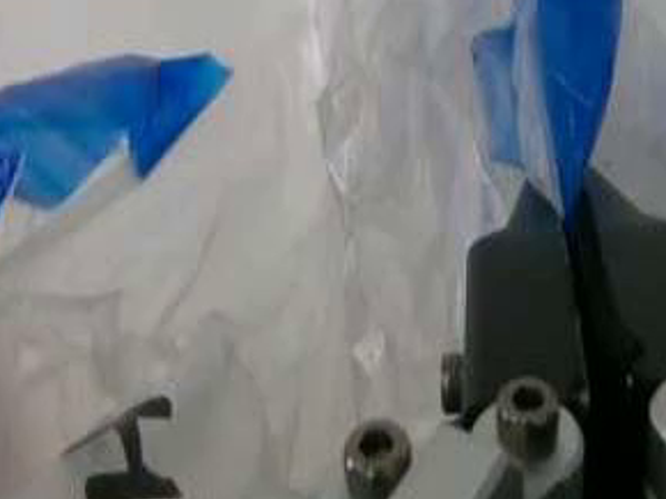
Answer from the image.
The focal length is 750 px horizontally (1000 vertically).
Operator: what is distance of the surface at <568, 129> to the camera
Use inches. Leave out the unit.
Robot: 4.9
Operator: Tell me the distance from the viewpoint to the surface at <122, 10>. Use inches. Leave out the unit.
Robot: 26.4
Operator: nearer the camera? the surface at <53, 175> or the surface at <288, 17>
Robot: surface at <53, 175>
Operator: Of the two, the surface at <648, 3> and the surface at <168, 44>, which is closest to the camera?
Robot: surface at <648, 3>
